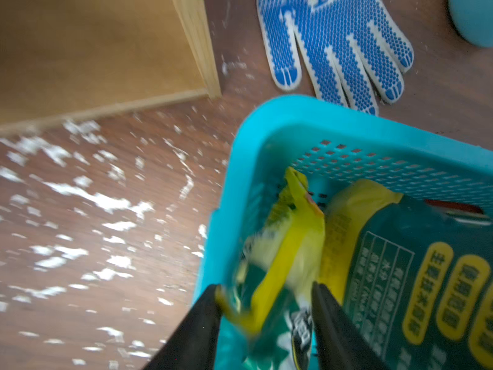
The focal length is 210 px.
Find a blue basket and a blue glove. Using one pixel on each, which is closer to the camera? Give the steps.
Blue basket: pixel (341, 145), depth ≈ 12.7 cm
Blue glove: pixel (348, 36), depth ≈ 21.2 cm
Compare the depths: 12.7 < 21.2
Closer: blue basket
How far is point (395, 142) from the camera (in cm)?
11.5
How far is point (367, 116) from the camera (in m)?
0.11
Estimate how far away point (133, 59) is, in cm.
17.2
